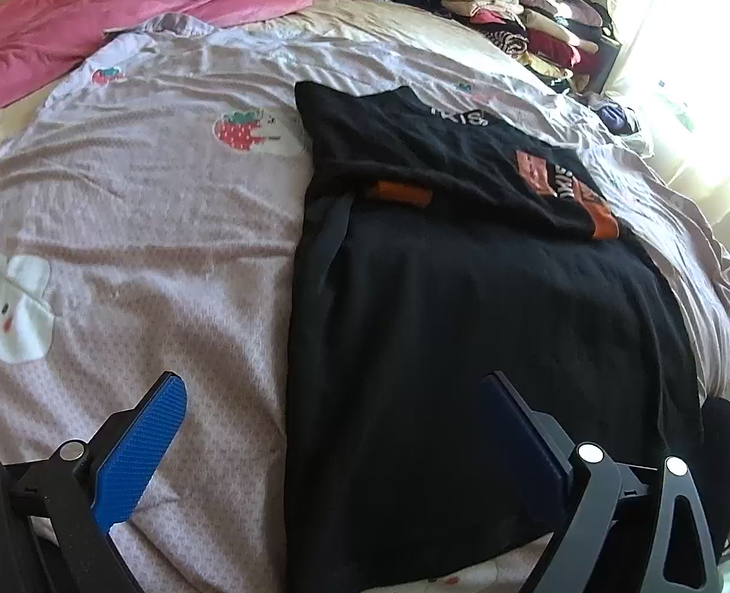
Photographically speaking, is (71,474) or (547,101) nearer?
(71,474)

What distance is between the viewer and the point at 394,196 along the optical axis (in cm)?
27.0

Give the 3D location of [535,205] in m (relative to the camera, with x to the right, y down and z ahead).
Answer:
(0.160, -0.082, 0.302)

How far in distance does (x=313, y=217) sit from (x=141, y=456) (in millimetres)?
183

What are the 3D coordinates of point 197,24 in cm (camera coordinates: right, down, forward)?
(-32.4, -54.5, 51.3)

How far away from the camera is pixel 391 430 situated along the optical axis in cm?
16.9

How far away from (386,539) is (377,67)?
0.55 meters

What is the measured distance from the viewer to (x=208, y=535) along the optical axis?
0.13 metres

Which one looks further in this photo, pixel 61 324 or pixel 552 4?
pixel 552 4

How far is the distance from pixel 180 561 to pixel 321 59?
0.56m

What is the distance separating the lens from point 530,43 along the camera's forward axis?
1.37 meters

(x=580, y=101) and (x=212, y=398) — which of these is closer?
(x=212, y=398)

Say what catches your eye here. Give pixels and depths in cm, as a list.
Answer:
- black garment (477, 350): 20.5 cm
- lilac printed bedspread (143, 233): 20.8 cm

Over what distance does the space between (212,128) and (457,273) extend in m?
0.26

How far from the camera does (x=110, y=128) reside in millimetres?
265

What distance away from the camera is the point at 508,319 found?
22.3 centimetres

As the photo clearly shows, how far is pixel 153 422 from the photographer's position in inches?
3.29

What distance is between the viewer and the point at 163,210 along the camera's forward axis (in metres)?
0.23
